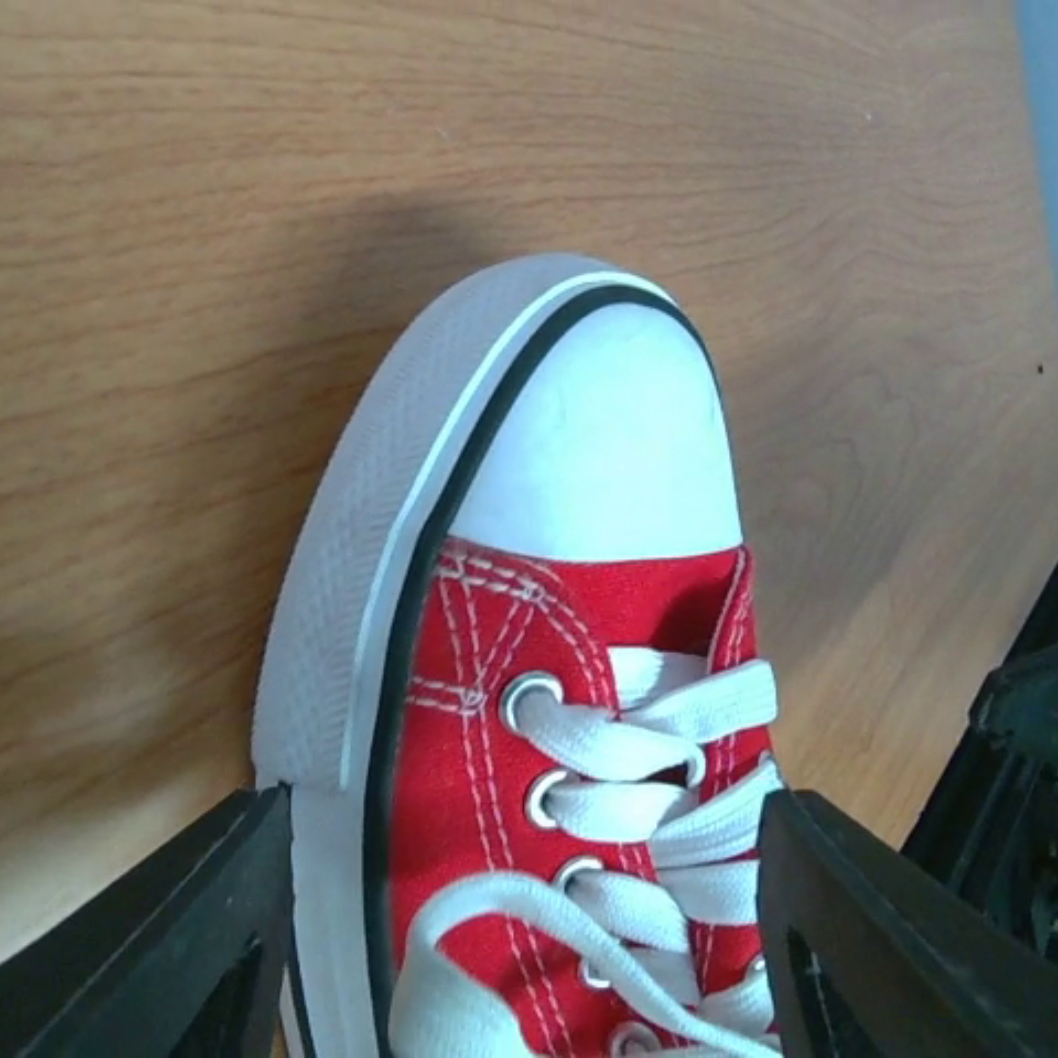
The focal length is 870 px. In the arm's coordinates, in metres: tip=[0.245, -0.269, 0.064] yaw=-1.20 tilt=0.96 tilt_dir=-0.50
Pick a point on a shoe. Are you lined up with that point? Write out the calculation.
Shoe: at (516, 699)
Spot straight below the gripper: (385, 812)
Error right in the image ~ 0.016 m
Error up in the image ~ 0.014 m
Image right, in the arm's axes = (cos(yaw), sin(yaw)) = (cos(-1.20), sin(-1.20)) = (0.362, -0.932)
Image up, in the arm's axes = (-sin(yaw), cos(yaw)) = (0.932, 0.362)
Move = error right * image right + error up * image up = 0.016 * (0.362, -0.932) + 0.014 * (0.932, 0.362) = (0.019, -0.010) m
Target = tip + move = (0.245, -0.269) + (0.019, -0.010) = (0.264, -0.279) m
Distance to move = sqrt(0.019**2 + (-0.010)**2) = 0.021 m
Lined up (within 0.02 m)? 0.021 >= 0.02, so no
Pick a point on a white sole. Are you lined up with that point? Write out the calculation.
White sole: at (424, 402)
Spot straight below the gripper: (385, 812)
Error right in the image ~ 0.003 m
Error up in the image ~ 0.056 m
Image right, in the arm's axes = (cos(yaw), sin(yaw)) = (cos(-1.20), sin(-1.20)) = (0.362, -0.932)
Image up, in the arm's axes = (-sin(yaw), cos(yaw)) = (0.932, 0.362)
Move = error right * image right + error up * image up = 0.003 * (0.362, -0.932) + 0.056 * (0.932, 0.362) = (0.053, 0.017) m
Target = tip + move = (0.245, -0.269) + (0.053, 0.017) = (0.298, -0.252) m
Distance to move = sqrt(0.053**2 + 0.017**2) = 0.056 m
Lined up (within 0.02 m)? 0.056 >= 0.02, so no
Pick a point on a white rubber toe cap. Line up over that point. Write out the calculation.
White rubber toe cap: at (605, 468)
Spot straight below the gripper: (385, 812)
Error right in the image ~ 0.027 m
Error up in the image ~ 0.047 m
Image right, in the arm's axes = (cos(yaw), sin(yaw)) = (cos(-1.20), sin(-1.20)) = (0.362, -0.932)
Image up, in the arm's axes = (-sin(yaw), cos(yaw)) = (0.932, 0.362)
Move = error right * image right + error up * image up = 0.027 * (0.362, -0.932) + 0.047 * (0.932, 0.362) = (0.054, -0.008) m
Target = tip + move = (0.245, -0.269) + (0.054, -0.008) = (0.299, -0.277) m
Distance to move = sqrt(0.054**2 + (-0.008)**2) = 0.055 m
Already lined up (within 0.02 m)? 0.055 >= 0.02, so no
